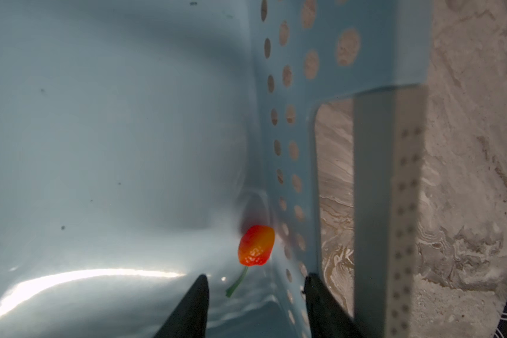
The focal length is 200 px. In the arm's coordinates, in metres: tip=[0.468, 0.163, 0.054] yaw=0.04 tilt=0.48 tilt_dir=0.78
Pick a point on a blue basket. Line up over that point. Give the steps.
Blue basket: at (150, 105)
Where the gripper would land: (246, 258)
Error right in the picture ≈ -0.047 m
Error up in the picture ≈ 0.081 m
Picture right, in the arm's axes = (cos(yaw), sin(yaw)) = (cos(0.04), sin(0.04)) = (0.999, 0.040)
Picture up, in the arm's axes = (-sin(yaw), cos(yaw)) = (-0.040, 0.999)
Move = error right × picture right + error up × picture up = -0.047 × (0.999, 0.040) + 0.081 × (-0.040, 0.999) = (-0.050, 0.079) m
New position = tip + move = (0.468, 0.163) + (-0.050, 0.079) = (0.418, 0.242) m
Length of the move = √((-0.050)² + 0.079²) = 0.093 m
Lined up to begin with (within 0.02 m)? 0.093 ≥ 0.02, so no
